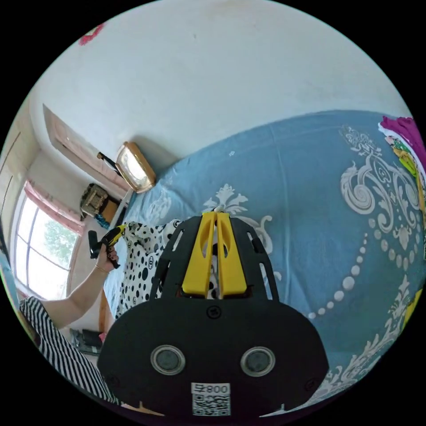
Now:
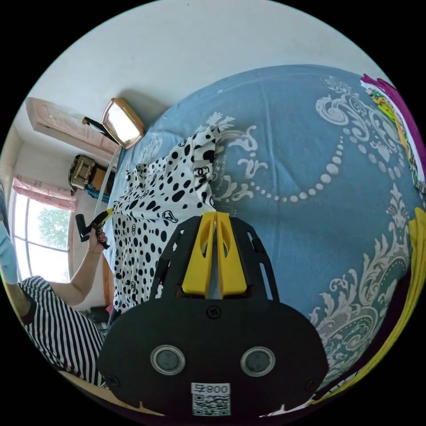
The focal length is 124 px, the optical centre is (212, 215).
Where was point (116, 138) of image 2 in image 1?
[127, 180]
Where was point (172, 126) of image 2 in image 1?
[181, 187]
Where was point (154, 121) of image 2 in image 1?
[165, 172]
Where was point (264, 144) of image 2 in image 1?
[279, 247]
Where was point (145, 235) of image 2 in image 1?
hidden
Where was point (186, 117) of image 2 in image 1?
[196, 181]
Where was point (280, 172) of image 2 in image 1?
[293, 287]
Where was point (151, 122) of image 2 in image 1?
[161, 172]
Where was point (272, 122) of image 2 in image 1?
[290, 214]
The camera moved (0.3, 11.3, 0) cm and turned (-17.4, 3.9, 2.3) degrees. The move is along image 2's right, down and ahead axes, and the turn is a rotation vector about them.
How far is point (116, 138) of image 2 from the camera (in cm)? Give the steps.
Match in image 1: (127, 180)
Lens distortion: too large to triangulate
Depth by eye ≈ 65.7 cm
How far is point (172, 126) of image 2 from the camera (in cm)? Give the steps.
Match in image 1: (181, 187)
Lens distortion: too large to triangulate
Depth by eye ≈ 39.8 cm
